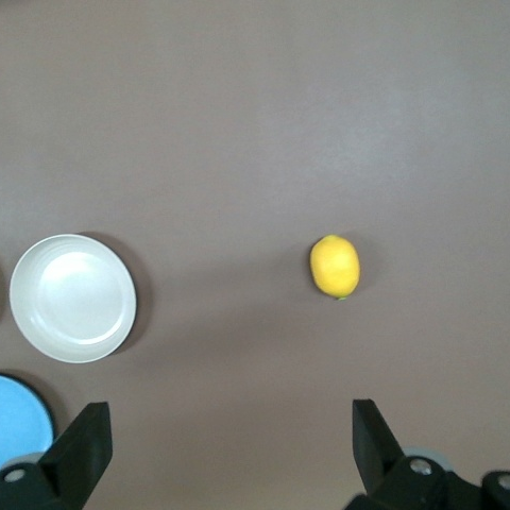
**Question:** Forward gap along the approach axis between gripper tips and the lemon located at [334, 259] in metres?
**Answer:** 0.38m.

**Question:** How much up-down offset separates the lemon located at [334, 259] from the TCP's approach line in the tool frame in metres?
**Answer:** Up 0.01m.

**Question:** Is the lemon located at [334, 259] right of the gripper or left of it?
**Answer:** Right.

